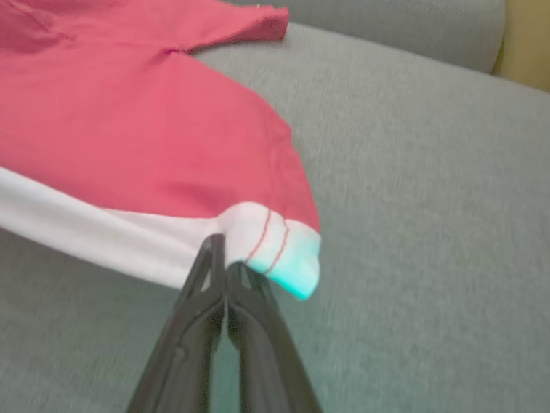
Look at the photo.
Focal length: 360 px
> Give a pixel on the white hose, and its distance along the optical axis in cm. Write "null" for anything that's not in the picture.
null
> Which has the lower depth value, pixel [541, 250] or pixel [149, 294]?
pixel [149, 294]
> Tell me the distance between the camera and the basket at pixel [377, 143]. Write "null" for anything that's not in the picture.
null
